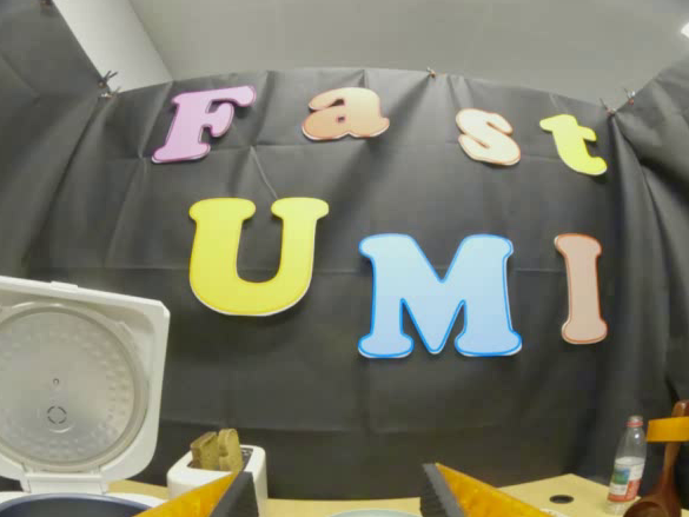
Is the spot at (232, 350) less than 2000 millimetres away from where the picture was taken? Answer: yes
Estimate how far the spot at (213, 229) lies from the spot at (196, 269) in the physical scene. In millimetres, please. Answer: 126 millimetres
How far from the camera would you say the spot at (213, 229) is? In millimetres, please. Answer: 919 millimetres
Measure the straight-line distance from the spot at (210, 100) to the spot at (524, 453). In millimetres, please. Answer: 1484 millimetres
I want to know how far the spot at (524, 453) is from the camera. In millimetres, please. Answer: 714 millimetres
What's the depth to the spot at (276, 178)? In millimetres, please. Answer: 991 millimetres
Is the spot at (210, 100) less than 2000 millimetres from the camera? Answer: yes
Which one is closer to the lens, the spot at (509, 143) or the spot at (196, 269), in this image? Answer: the spot at (196, 269)
